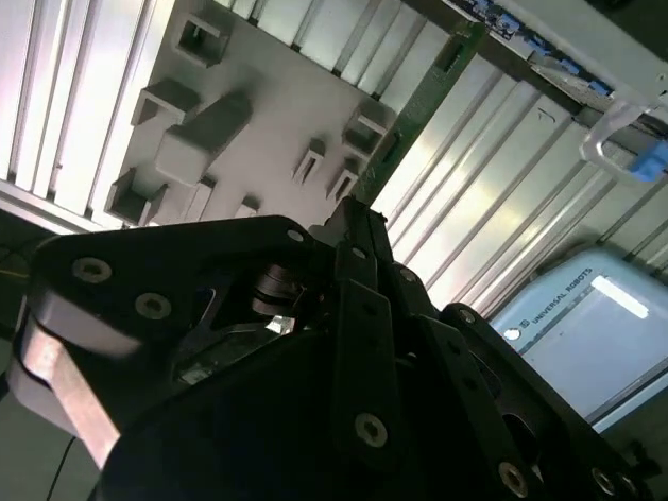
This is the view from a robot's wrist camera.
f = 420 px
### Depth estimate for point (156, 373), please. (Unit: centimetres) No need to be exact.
7 cm

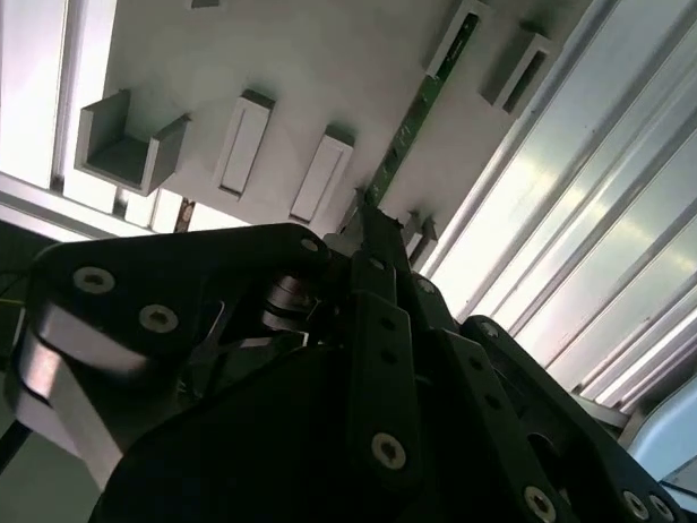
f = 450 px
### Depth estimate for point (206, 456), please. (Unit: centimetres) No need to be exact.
6 cm

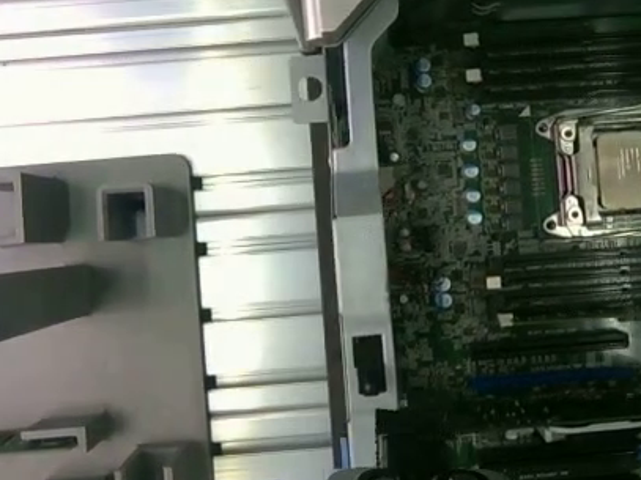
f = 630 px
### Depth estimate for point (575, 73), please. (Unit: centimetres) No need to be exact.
34 cm

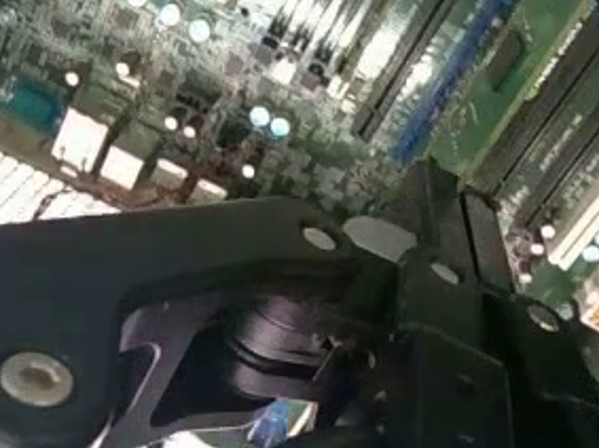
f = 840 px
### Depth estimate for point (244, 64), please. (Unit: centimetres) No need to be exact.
35 cm

